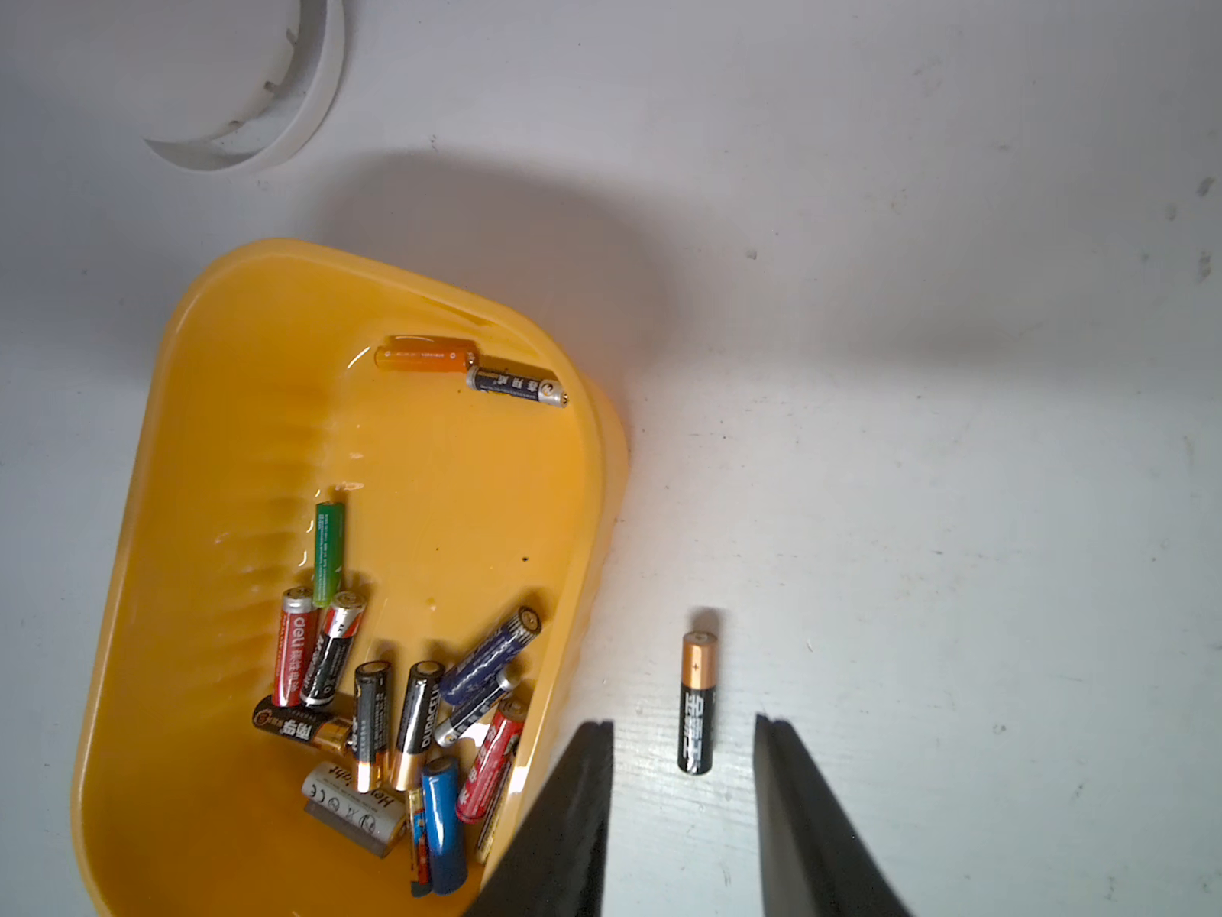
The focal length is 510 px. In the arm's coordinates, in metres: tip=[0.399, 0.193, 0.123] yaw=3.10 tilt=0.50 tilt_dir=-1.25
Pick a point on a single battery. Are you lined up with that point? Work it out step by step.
Single battery: pixel (697, 704)
Going straight down, the gripper lands at: (729, 593)
Gap right in the picture ≈ -0.011 m
Gap up in the picture ≈ -0.038 m
Picture right, in the arm's axes = (cos(yaw), sin(yaw)) = (cos(3.10), sin(3.10)) = (-0.999, 0.042)
Picture up, in the arm's axes = (-sin(yaw), cos(yaw)) = (-0.042, -0.999)
Move = gap right * picture right + gap up * picture up = -0.011 * (-0.999, 0.042) + (-0.038) * (-0.042, -0.999) = (0.013, 0.037) m
Target = tip + move = (0.399, 0.193) + (0.013, 0.037) = (0.412, 0.230) m
Distance to move = sqrt(0.013^2 + 0.037^2) = 0.039 m
Lined up (within 0.02 m)? 0.039 >= 0.02, so no
